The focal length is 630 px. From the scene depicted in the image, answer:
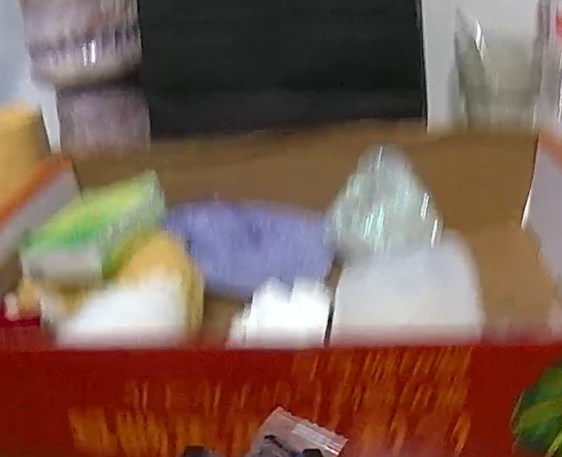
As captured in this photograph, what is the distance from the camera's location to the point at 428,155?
396 mm

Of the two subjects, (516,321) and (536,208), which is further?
(536,208)

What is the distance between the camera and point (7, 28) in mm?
729

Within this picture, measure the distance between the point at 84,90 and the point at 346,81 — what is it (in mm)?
269

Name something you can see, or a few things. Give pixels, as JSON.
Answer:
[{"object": "small clear plastic packet", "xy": [281, 450]}]

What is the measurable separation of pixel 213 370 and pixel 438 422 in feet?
0.269

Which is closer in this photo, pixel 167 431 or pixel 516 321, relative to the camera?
pixel 167 431

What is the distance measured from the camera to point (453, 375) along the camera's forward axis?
0.199 meters

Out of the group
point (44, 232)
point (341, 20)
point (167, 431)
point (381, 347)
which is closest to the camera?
point (381, 347)

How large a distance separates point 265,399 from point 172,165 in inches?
9.59

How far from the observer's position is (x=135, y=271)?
0.289m

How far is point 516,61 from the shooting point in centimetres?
56.6

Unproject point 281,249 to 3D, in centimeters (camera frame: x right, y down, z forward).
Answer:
(0.1, 1.3, 39.2)

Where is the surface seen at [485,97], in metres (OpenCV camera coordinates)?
(0.193, -0.128, 0.562)

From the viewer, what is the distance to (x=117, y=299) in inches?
10.88

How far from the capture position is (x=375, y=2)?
0.494 metres

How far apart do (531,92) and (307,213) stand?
0.932 ft

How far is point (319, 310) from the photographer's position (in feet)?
0.925
